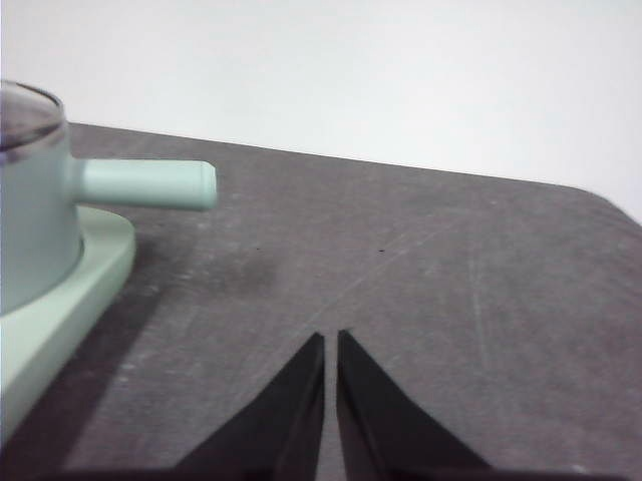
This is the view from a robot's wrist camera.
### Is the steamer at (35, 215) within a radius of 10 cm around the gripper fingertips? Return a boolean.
false

